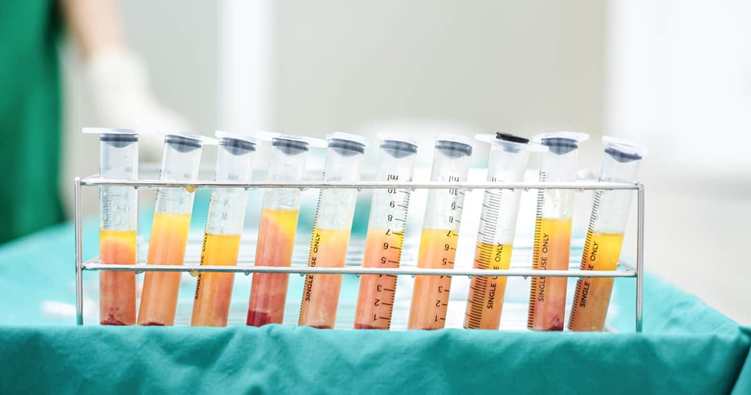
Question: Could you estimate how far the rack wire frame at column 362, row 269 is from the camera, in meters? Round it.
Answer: 0.38 m

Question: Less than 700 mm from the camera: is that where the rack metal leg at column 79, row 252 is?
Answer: yes

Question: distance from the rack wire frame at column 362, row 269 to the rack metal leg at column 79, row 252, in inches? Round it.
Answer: 5 in

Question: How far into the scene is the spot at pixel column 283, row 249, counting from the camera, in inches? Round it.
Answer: 16 in

